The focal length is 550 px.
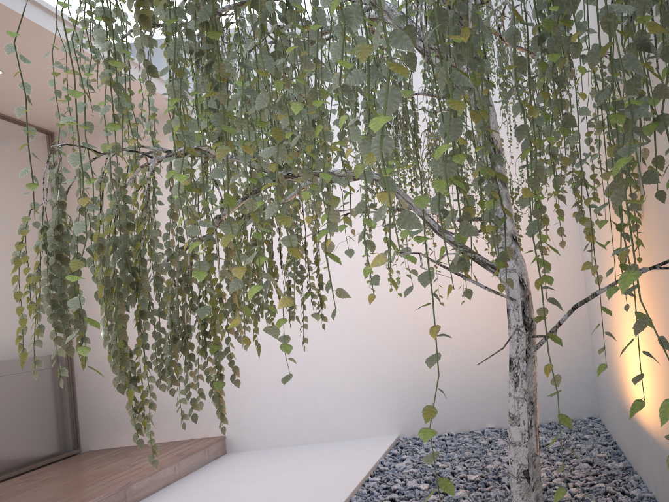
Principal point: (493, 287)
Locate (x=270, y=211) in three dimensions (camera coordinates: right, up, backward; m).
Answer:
(-0.34, 0.12, -0.84)

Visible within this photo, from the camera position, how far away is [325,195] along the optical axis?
774mm

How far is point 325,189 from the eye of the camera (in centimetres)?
413

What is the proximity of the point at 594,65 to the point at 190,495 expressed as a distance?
3.36 meters

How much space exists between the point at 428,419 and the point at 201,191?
0.93 m

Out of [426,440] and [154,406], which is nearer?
[426,440]

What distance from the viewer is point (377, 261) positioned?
2.21 ft

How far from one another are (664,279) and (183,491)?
9.92ft

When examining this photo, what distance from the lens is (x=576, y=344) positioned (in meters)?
4.03

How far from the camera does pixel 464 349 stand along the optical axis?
4.06 m

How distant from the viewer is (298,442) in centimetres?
411

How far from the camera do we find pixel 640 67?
2.15 feet

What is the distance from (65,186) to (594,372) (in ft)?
14.1

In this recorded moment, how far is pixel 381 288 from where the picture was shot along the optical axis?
4098 millimetres

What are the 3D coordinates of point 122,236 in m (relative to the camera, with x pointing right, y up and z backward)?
(-0.75, 0.10, -1.12)

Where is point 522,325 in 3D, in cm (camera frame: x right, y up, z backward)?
(10, -11, -165)

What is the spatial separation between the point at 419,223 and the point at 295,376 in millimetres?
3904

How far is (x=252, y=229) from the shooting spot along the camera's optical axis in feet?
6.20

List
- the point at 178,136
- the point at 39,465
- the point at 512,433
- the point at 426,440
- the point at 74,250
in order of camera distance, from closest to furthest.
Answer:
the point at 426,440, the point at 74,250, the point at 178,136, the point at 512,433, the point at 39,465

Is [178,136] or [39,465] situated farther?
[39,465]

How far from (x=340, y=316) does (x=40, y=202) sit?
7.77 feet

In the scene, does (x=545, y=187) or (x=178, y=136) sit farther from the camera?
(x=545, y=187)

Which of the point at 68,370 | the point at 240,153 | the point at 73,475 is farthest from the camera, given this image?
the point at 68,370
